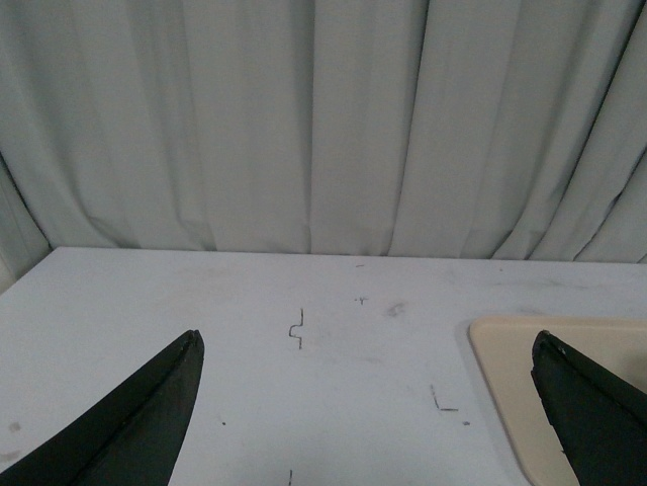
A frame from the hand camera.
pixel (131, 187) depth value - 53.8 centimeters.
pixel (450, 185) depth value - 52.1 centimeters.
farther item, pixel (241, 262) vs pixel (585, 366) - Pixel (241, 262).
